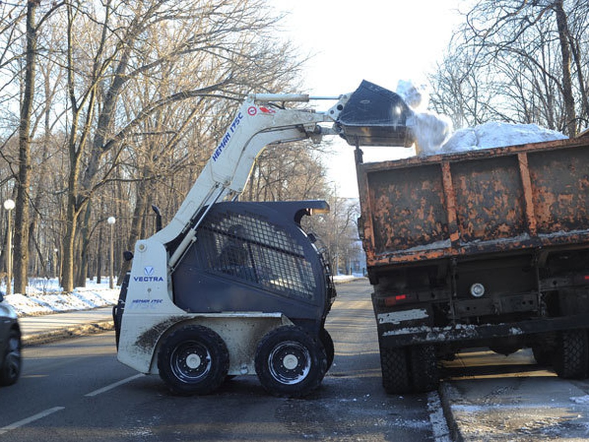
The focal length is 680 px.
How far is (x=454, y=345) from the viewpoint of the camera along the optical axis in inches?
318

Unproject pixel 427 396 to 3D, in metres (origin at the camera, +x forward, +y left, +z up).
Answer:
(7.98, -1.57, -2.07)

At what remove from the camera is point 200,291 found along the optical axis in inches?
328

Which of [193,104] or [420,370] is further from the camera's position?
[193,104]

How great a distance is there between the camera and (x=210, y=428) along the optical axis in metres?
6.39

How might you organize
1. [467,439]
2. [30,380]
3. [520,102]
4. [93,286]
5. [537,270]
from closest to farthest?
[467,439] < [537,270] < [30,380] < [520,102] < [93,286]

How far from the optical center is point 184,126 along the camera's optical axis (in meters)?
28.6

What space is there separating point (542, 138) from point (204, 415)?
512cm

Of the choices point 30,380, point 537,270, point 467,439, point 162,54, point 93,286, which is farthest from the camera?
point 93,286

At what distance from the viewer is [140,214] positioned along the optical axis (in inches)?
1361

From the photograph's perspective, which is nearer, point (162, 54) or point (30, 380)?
point (30, 380)

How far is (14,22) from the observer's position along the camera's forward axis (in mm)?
20062

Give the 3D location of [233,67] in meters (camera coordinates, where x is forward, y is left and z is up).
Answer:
(25.27, 2.26, 5.73)

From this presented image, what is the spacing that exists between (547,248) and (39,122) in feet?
148

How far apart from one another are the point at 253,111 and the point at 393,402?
4.08 m

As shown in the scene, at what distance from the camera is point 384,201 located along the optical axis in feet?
24.6

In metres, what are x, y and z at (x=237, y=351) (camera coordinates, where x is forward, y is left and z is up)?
(8.20, 0.69, -1.59)

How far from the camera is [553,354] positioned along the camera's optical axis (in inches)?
327

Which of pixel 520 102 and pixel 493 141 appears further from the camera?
pixel 520 102

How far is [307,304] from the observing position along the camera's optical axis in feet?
26.8

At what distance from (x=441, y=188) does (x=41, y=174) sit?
36.1m

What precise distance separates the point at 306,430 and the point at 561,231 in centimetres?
347

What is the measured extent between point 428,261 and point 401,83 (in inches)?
97.8
